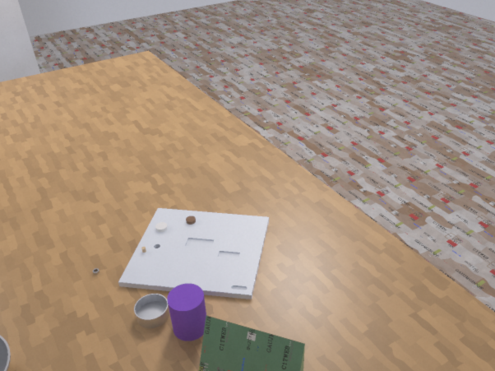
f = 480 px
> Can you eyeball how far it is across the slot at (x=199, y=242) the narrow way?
2 cm
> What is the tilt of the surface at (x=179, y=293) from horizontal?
0°
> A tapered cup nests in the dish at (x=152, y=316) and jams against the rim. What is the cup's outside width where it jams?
5 cm
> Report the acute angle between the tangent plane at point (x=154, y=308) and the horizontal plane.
0°
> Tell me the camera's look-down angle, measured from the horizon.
36°
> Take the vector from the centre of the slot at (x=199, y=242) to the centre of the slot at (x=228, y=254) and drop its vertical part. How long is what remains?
6 cm
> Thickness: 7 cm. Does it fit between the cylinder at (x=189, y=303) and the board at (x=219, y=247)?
no
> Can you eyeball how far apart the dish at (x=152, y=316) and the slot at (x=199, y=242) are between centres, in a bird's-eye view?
16 cm
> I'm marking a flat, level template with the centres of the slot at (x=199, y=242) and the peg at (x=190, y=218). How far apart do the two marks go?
6 cm
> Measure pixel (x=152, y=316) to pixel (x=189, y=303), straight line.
9 cm
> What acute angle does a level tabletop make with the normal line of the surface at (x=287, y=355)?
27°
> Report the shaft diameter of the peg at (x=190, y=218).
2 cm
